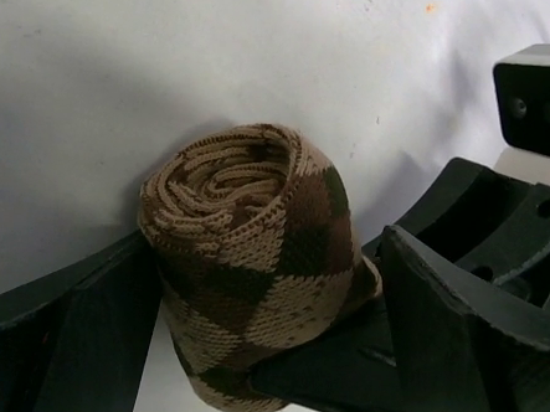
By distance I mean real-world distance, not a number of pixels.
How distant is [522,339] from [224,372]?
98mm

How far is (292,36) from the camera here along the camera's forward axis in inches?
6.39

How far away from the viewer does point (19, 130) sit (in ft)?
0.38

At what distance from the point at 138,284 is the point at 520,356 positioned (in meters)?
0.09

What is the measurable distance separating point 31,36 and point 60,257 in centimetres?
5.8

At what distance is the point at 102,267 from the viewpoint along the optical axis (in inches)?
4.17

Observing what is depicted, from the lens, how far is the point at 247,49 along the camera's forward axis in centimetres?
15.2

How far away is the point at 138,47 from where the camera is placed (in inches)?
5.04

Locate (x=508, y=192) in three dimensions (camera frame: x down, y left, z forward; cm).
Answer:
(-0.5, -9.3, 18.9)

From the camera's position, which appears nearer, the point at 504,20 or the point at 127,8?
the point at 127,8

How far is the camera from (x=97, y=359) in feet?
0.34

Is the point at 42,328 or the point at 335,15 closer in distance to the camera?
the point at 42,328

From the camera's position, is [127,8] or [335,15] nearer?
[127,8]

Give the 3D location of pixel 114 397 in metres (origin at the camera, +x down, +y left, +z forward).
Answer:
(0.043, 0.036, 0.114)

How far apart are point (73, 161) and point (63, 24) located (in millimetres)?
35

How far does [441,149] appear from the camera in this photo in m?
0.26

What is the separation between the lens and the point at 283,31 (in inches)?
6.26

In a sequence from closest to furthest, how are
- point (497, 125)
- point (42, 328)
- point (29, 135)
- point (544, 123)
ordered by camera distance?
point (42, 328)
point (29, 135)
point (544, 123)
point (497, 125)

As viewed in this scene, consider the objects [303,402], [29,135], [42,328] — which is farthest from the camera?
[303,402]

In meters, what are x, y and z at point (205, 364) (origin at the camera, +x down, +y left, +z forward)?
(0.046, 0.020, 0.145)

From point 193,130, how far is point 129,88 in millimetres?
25

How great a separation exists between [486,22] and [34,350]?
0.841ft

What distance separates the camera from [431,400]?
101 mm
